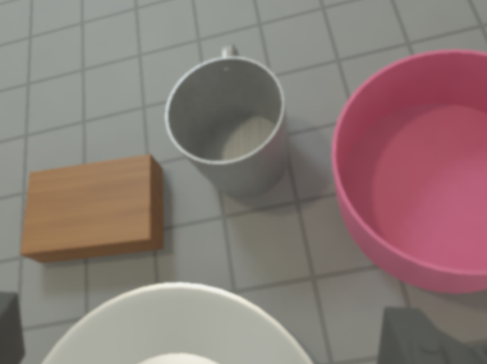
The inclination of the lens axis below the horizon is 66°.
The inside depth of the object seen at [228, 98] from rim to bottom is 7.1 cm.
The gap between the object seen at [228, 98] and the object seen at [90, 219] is 3.1 cm.
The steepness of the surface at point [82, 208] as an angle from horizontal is 0°.
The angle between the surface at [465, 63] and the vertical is 0°.
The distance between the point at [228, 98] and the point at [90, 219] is 13.2 cm.
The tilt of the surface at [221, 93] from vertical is 4°.
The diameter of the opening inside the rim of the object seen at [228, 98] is 7.4 cm.
